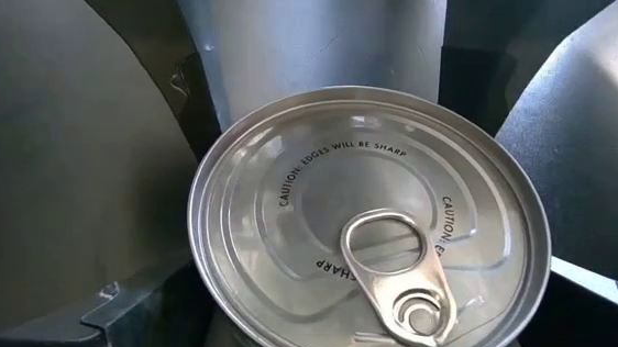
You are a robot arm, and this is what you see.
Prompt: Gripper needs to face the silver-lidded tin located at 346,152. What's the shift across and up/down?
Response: Left by 0.5 centimetres; up by 3.2 centimetres

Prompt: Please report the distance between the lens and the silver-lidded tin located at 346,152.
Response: Approx. 10.1 centimetres

